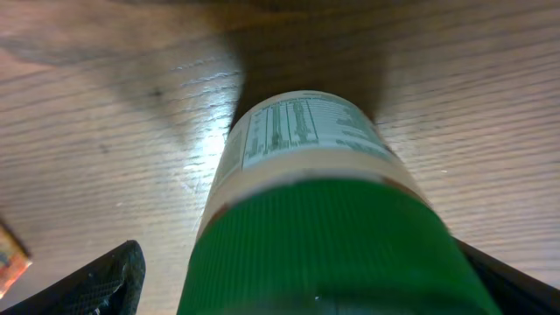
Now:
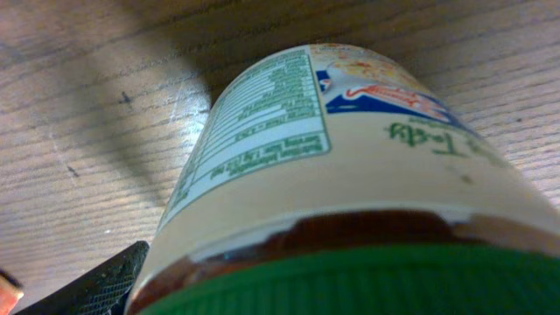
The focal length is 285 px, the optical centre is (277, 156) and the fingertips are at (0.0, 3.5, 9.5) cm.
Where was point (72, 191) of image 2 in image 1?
[98, 165]
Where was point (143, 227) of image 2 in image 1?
[151, 201]
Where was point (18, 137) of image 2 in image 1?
[66, 117]
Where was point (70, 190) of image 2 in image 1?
[97, 164]
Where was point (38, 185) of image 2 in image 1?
[73, 159]
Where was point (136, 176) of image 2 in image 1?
[153, 154]
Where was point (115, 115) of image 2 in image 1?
[147, 105]
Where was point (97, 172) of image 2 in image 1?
[122, 150]
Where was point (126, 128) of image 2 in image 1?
[153, 115]
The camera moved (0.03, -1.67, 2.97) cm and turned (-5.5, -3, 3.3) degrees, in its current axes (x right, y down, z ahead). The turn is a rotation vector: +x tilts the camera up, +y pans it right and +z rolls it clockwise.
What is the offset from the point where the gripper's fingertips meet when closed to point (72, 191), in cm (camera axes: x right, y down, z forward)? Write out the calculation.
Same point in image 1: (98, 165)
Lens distortion: small
Without the rotation = (98, 165) rotated by (5.5, 3, -3.3) degrees = (118, 147)
Shift in x = 118 − 72 = 46 px
Pixels from centre = 118 − 277 = -159 px
Depth = (focal length × move right − pixels from centre × move ahead) ÷ shift = (285 × 0.03 − (-159) × 2.97) ÷ 46 = (8.55 − (-472.23)) ÷ 46 = 480.78 ÷ 46 = 10.5 cm
Right of the camera = (x − centre x) × depth ÷ focal length = (72 − 277) × 10.5 ÷ 285 = -7.6 cm
Down from the camera = (y − centre y) × depth ÷ focal length = (191 − 156) × 10.5 ÷ 285 = 1.3 cm
From the fingertips = (right, down, depth) − fingertips = (-7.6, 1.3, 10.5) − (0.0, 3.5, 9.5) = (-7.6, -2.2, 1.0) cm
Between the fingers? no
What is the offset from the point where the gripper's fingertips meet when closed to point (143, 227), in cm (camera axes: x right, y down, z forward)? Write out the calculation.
Same point in image 1: (151, 201)
Lens distortion: small
Without the rotation = (151, 201) rotated by (5.5, 3, -3.3) degrees = (172, 179)
Shift in y = 179 − 227 = -48 px
Pixels from centre = 179 − 156 = 23 px
Depth = (focal length × move down − pixels from centre × move ahead) ÷ shift = (285 × (-1.67) − 23 × 2.97) ÷ (-48) = (-475.95 − 68.31) ÷ (-48) = -544.26 ÷ (-48) = 11.3 cm
Right of the camera = (x − centre x) × depth ÷ focal length = (143 − 277) × 11.3 ÷ 285 = -5.3 cm
Down from the camera = (y − centre y) × depth ÷ focal length = (227 − 156) × 11.3 ÷ 285 = 2.8 cm
From the fingertips = (right, down, depth) − fingertips = (-5.3, 2.8, 11.3) − (0.0, 3.5, 9.5) = (-5.3, -0.7, 1.8) cm
Between the fingers? no
